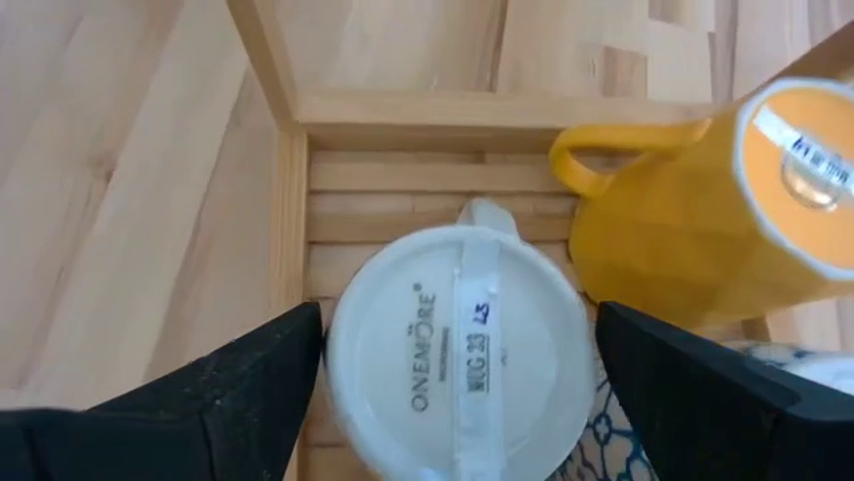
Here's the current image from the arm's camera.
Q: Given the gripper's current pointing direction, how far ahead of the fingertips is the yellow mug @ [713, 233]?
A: It's 4.2 cm.
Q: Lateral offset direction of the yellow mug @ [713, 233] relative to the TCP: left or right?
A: Right!
